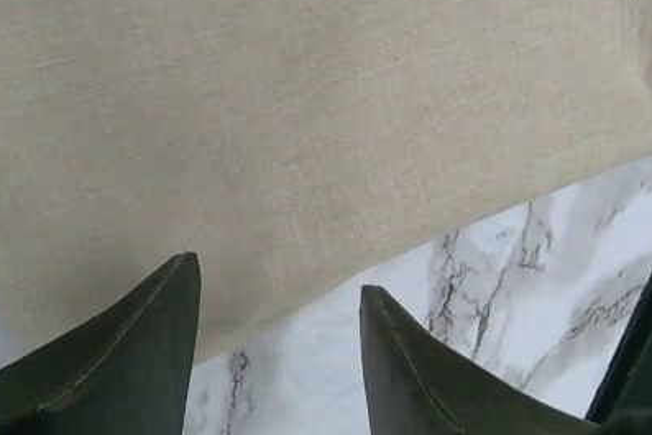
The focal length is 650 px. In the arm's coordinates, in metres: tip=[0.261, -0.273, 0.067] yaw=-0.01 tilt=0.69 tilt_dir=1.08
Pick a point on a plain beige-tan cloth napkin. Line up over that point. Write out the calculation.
Plain beige-tan cloth napkin: at (286, 48)
Going straight down, the gripper lands at: (222, 239)
Offset right in the picture ~ 0.020 m
Offset up in the picture ~ 0.055 m
Picture right, in the arm's axes = (cos(yaw), sin(yaw)) = (cos(-0.01), sin(-0.01)) = (1.000, -0.010)
Picture up, in the arm's axes = (-sin(yaw), cos(yaw)) = (0.010, 1.000)
Move = offset right * picture right + offset up * picture up = 0.020 * (1.000, -0.010) + 0.055 * (0.010, 1.000) = (0.021, 0.055) m
Goal = tip + move = (0.261, -0.273) + (0.021, 0.055) = (0.282, -0.218) m
Distance to move = sqrt(0.021**2 + 0.055**2) = 0.059 m
Lined up before the move (within 0.02 m)? 0.059 >= 0.02, so no
